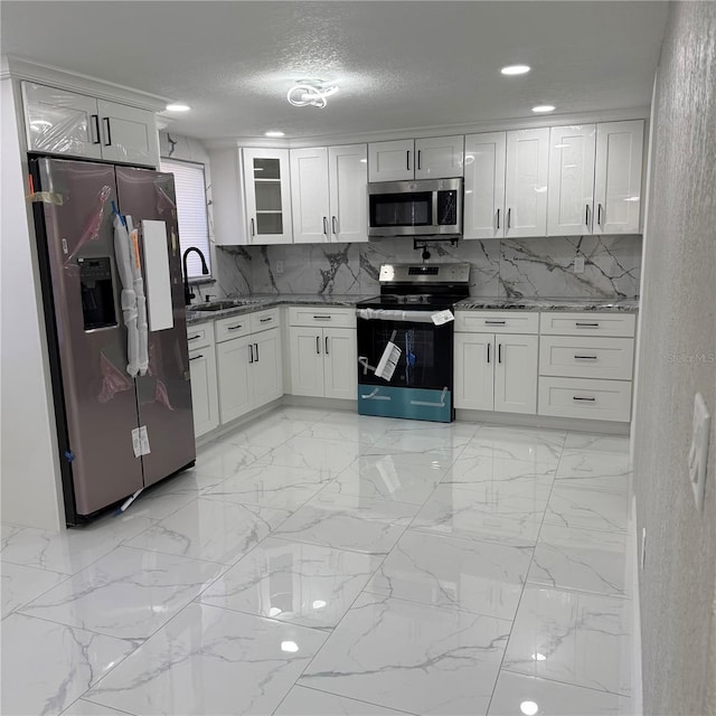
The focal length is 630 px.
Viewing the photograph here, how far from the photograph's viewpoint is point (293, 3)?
7.47ft

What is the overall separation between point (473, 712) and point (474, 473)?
1.99 m

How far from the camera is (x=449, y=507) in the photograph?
10.9 ft

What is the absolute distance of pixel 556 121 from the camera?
4.46 m

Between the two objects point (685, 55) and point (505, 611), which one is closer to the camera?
point (685, 55)

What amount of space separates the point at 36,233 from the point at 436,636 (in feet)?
8.03

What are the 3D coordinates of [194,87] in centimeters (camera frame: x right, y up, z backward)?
(-89, 147, -341)

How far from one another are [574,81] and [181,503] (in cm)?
319

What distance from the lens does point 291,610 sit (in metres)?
2.44

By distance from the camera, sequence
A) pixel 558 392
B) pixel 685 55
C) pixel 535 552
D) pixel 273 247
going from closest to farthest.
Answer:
pixel 685 55, pixel 535 552, pixel 558 392, pixel 273 247

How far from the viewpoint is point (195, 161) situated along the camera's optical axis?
5.12 meters

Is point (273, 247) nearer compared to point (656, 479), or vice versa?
point (656, 479)

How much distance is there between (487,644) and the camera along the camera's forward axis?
2.20m

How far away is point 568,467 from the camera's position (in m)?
3.88

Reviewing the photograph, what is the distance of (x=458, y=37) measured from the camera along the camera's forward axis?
269 cm

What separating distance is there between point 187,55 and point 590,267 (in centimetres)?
334

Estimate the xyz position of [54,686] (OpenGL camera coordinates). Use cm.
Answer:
(-99, -107, -204)

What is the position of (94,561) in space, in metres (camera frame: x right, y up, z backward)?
(-1.20, -0.92, -2.85)

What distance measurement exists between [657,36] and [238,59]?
1.85 m

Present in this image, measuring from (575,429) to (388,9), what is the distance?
3249 mm

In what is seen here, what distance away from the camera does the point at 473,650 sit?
217 cm

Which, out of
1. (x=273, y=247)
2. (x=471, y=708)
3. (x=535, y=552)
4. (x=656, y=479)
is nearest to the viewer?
(x=656, y=479)

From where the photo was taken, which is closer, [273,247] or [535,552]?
[535,552]
